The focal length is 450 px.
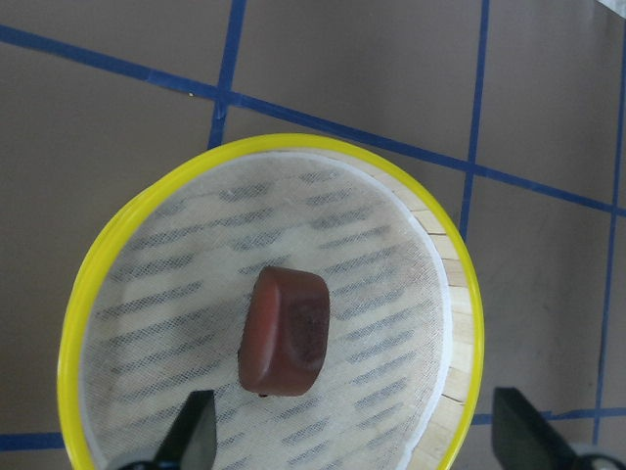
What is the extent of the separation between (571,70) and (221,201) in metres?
0.45

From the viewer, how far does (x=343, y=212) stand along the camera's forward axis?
26.6 cm

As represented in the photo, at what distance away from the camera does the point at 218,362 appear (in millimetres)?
234

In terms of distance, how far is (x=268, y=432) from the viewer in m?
0.25

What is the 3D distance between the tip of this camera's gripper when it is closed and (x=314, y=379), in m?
0.07

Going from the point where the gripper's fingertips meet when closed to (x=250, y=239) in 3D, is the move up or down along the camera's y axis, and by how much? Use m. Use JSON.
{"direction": "up", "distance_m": 0.056}

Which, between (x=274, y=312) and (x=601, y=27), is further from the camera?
(x=601, y=27)

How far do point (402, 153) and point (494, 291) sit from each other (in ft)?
0.55

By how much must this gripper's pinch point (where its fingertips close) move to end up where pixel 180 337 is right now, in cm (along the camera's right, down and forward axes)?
(-8.0, -0.7, 6.4)

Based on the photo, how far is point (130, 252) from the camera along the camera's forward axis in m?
0.21

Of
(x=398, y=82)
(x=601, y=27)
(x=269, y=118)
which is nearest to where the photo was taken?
(x=269, y=118)

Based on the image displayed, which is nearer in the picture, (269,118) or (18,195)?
(18,195)

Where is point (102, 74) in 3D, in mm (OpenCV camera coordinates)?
(-136, -101, 286)

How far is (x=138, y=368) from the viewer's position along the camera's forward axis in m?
0.21

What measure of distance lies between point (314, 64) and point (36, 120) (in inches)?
7.76

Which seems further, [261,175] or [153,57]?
[153,57]

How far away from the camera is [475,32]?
0.43 m

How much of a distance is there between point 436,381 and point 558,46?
1.328 ft

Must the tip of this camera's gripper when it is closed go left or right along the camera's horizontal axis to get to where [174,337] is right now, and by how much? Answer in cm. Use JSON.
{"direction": "left", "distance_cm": 8.2}

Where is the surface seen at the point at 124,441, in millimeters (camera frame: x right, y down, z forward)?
(-90, 96, 210)

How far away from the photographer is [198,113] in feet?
1.03

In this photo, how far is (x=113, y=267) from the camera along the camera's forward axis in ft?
0.69

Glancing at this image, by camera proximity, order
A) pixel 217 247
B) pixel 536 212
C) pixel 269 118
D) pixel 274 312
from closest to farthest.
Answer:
pixel 274 312, pixel 217 247, pixel 269 118, pixel 536 212

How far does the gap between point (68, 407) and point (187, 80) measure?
0.708 feet

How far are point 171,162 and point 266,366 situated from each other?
0.16m

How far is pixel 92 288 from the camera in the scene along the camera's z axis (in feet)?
0.64

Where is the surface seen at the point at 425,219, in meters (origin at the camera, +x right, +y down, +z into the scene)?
(0.064, -0.008, 0.267)
